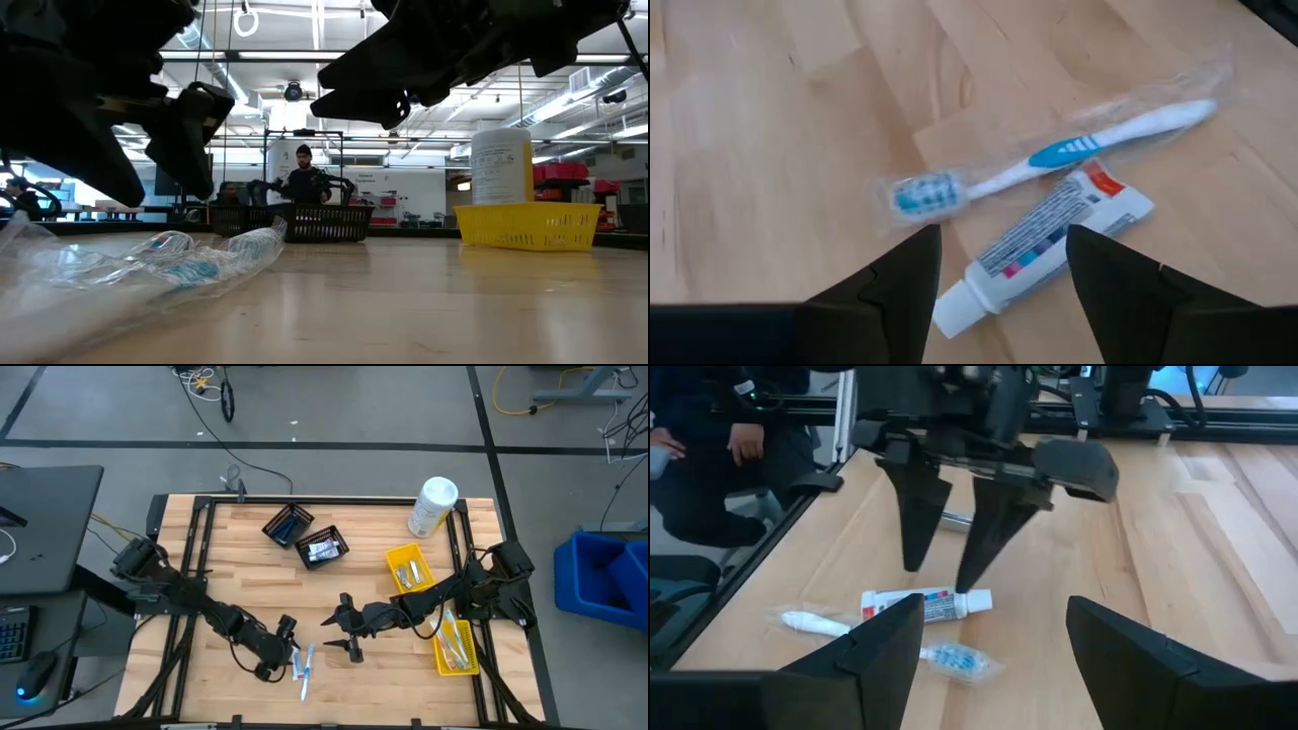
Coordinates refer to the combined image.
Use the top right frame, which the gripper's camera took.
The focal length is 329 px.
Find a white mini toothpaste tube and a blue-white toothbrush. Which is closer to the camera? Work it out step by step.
White mini toothpaste tube: pixel (1047, 246), depth ≈ 13.4 cm
Blue-white toothbrush: pixel (1055, 157), depth ≈ 15.4 cm
Compare the depths: 13.4 < 15.4
Closer: white mini toothpaste tube
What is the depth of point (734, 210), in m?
0.182
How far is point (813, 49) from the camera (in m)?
0.221
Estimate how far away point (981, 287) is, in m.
0.126
